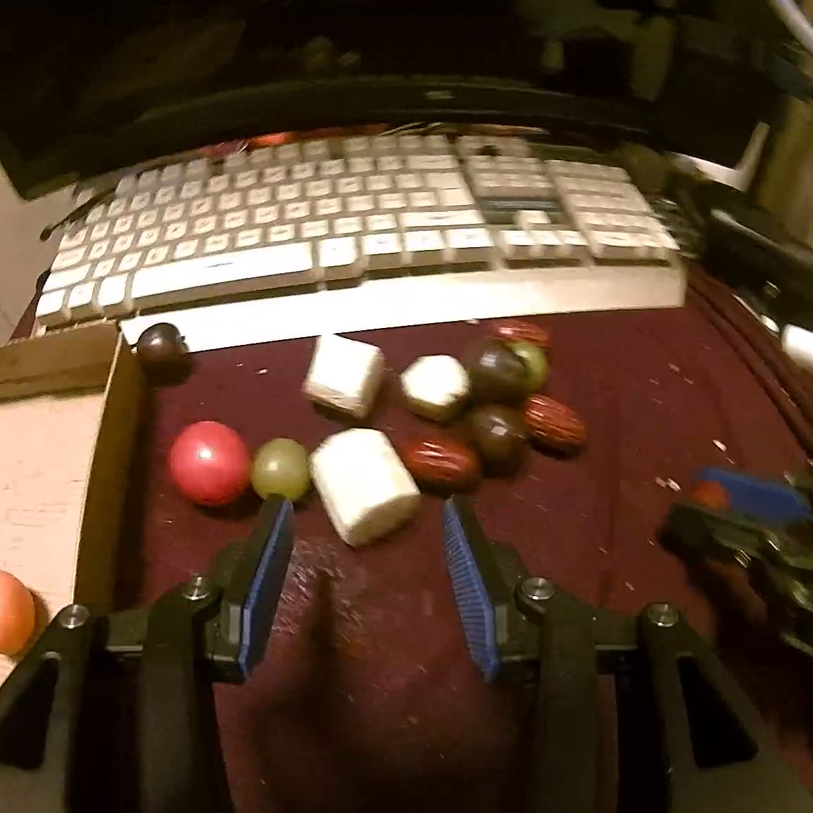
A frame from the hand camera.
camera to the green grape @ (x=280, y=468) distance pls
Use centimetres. Approximately 15.2cm
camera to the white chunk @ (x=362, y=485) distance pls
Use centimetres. Approximately 13.8cm
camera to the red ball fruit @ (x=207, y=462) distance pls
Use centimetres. Approximately 14.5cm
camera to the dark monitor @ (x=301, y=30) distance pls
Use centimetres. Approximately 20.7cm
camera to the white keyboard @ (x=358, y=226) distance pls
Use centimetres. Approximately 22.6cm
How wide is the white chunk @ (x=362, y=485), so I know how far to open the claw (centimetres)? Approximately 3.0cm
